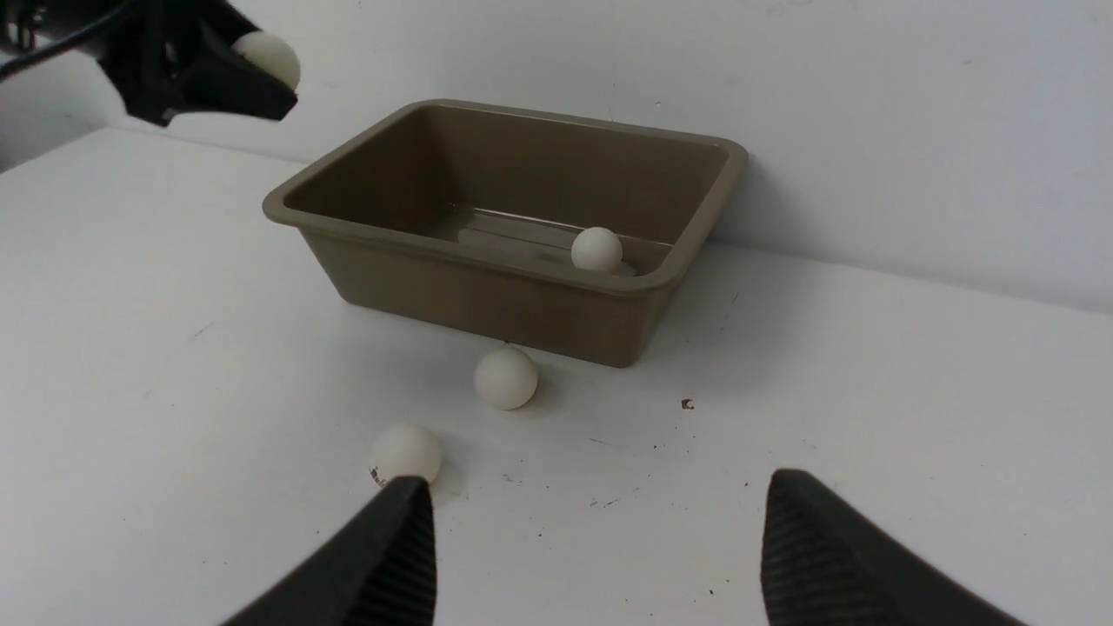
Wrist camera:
How wide is the ball located at (508, 368) from the gripper's point of view?
Somewhere near 40 millimetres.

If I'm looking through this camera, how far away is the ball located at (508, 368)?
500 millimetres from the camera.

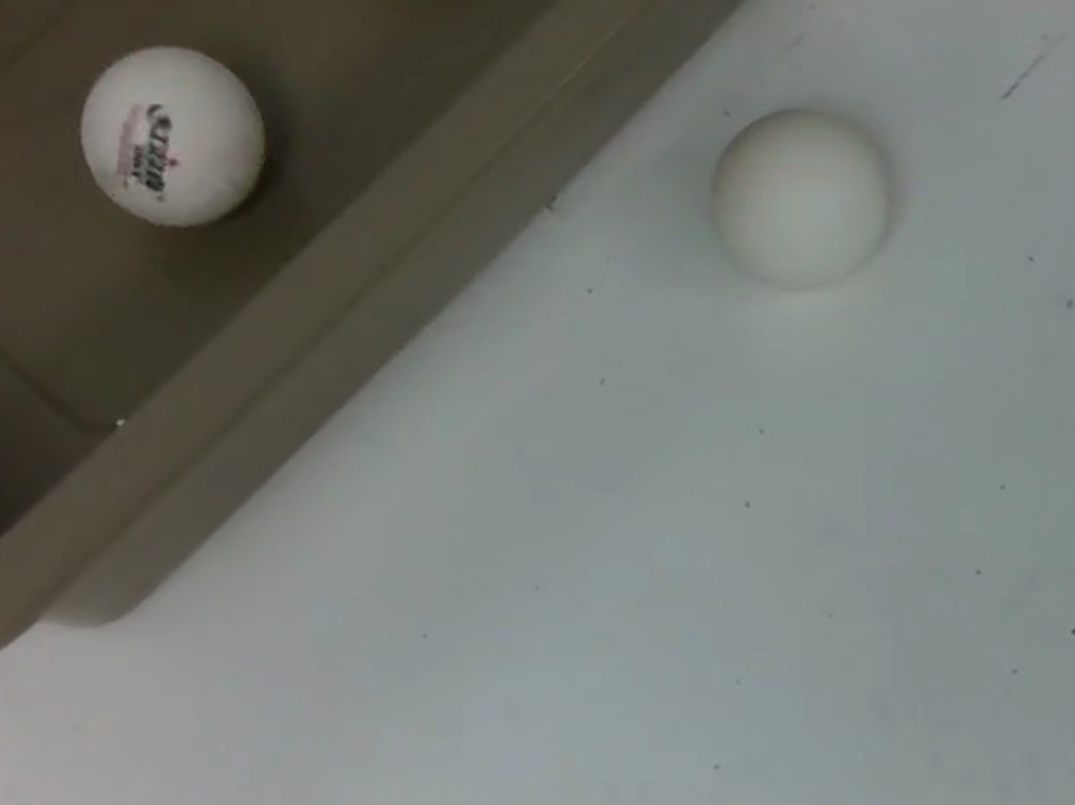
If I'm looking through this camera, how far away is the ball located at (168, 118)?
391 millimetres from the camera.

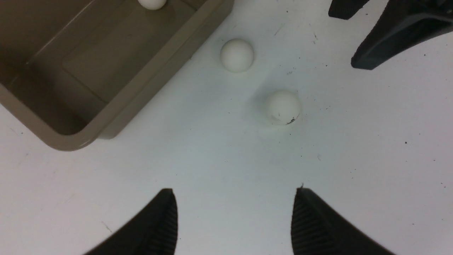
If I'm looking through this camera, how far away is the ball located at (236, 52)?
380 millimetres from the camera.

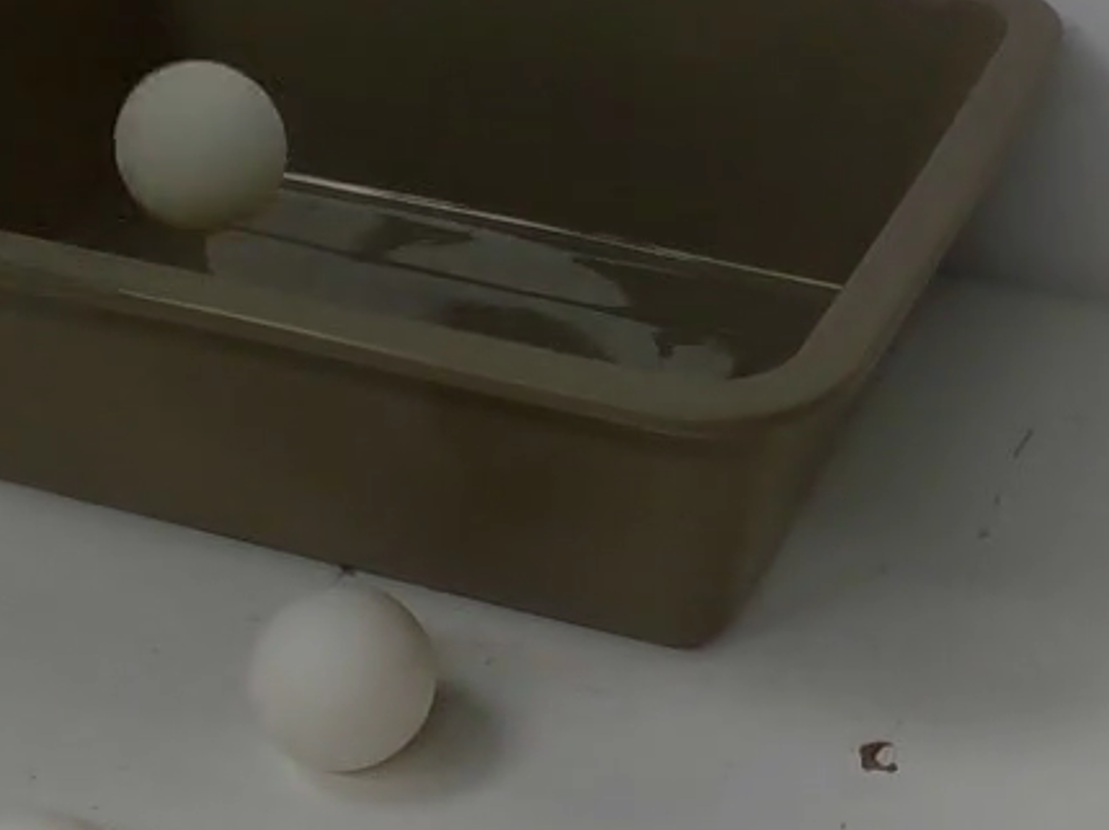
If I'm looking through this camera, how far away is the ball located at (197, 130)?
631 millimetres from the camera.

